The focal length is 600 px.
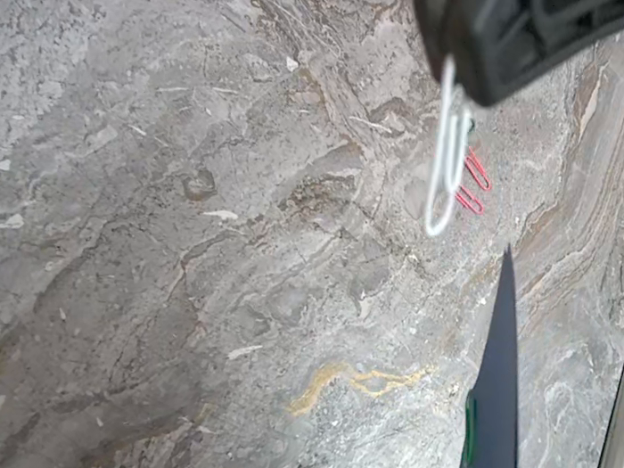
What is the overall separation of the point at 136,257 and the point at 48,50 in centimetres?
7.8

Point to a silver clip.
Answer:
(447,160)

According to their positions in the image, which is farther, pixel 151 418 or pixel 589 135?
pixel 589 135

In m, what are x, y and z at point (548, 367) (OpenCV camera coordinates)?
(0.131, 0.070, 0.316)

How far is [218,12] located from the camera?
306mm

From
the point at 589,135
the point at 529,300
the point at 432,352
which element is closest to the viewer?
the point at 432,352

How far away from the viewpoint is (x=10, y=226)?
0.825ft

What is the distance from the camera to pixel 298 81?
31.0 centimetres

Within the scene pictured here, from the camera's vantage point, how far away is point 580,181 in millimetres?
368

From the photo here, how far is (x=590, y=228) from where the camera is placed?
35.9 cm

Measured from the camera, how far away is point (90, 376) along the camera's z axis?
0.801 feet

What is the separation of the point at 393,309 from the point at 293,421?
6.8 centimetres

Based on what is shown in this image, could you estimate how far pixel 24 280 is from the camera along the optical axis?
248 mm

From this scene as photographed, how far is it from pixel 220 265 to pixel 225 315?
0.064 feet

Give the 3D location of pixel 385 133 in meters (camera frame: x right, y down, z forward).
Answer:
(0.039, -0.048, 0.320)

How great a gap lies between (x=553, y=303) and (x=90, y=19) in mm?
249

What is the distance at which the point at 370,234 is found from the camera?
30.0 centimetres

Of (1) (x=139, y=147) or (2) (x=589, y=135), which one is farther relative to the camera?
(2) (x=589, y=135)
